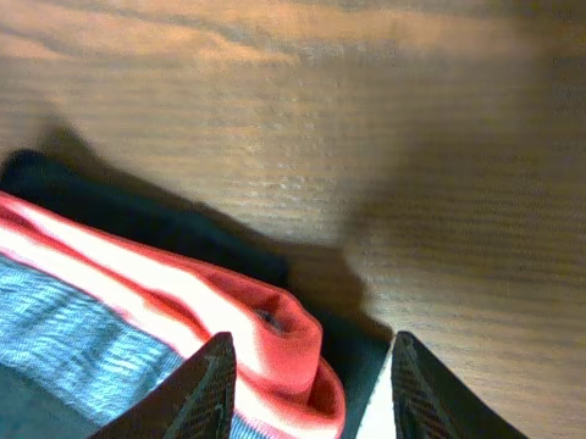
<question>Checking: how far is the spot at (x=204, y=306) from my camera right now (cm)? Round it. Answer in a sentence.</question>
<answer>The spot at (x=204, y=306) appears at a camera distance of 14 cm.</answer>
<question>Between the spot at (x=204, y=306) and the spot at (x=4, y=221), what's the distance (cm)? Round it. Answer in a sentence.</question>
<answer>In the real scene, the spot at (x=204, y=306) and the spot at (x=4, y=221) are separated by 9 cm, point to point.</answer>
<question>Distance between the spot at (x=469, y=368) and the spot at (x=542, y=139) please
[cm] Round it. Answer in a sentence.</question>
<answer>The segment joining the spot at (x=469, y=368) and the spot at (x=542, y=139) has a length of 9 cm.</answer>
